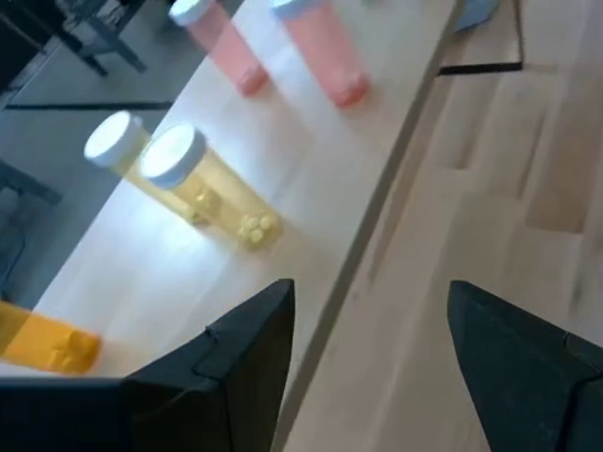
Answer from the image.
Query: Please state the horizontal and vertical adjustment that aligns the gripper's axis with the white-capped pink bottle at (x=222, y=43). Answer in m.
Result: Left: 0.080 metres; up: 0.077 metres.
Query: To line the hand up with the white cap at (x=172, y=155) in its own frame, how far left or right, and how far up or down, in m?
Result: Left: 0.071 metres; up: 0.031 metres.
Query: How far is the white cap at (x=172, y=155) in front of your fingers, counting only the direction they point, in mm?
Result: About 49 millimetres.
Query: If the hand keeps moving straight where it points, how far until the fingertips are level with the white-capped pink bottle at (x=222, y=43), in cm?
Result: About 16.3 centimetres.
